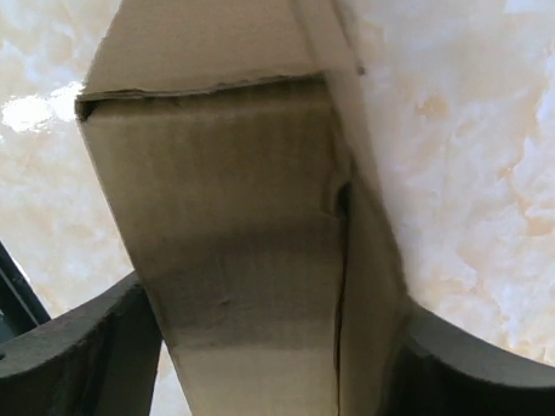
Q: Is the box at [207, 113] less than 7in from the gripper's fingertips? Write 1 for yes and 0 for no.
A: 1
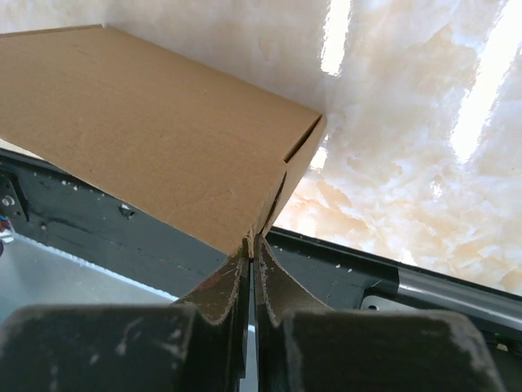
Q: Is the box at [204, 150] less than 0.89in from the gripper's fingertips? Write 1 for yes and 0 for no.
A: 0
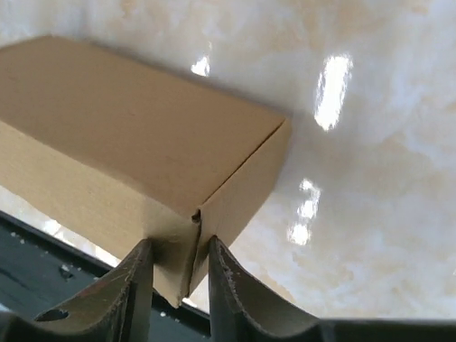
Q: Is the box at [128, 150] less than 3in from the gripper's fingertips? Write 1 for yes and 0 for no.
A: 1
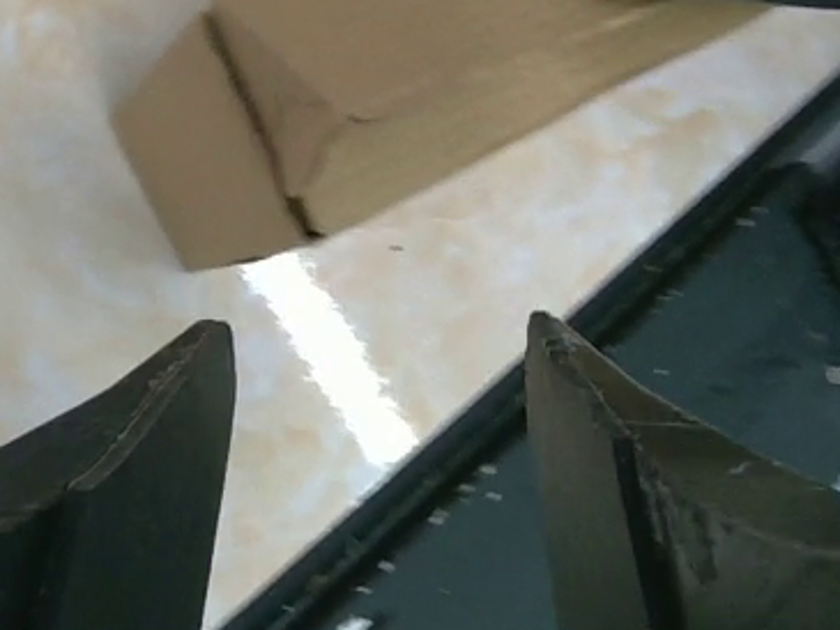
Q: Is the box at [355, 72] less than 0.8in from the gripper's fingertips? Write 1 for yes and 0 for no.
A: 0
